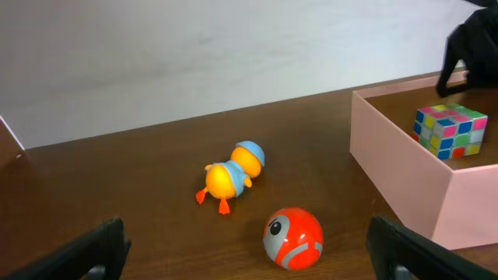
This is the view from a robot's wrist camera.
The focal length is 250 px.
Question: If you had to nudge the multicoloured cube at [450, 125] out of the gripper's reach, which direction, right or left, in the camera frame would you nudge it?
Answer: Right.

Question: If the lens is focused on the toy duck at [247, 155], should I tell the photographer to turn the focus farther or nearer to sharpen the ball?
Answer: Nearer.

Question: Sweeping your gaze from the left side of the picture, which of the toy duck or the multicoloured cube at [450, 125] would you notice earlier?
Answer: The toy duck.

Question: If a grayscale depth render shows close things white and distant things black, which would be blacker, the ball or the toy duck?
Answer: The toy duck.

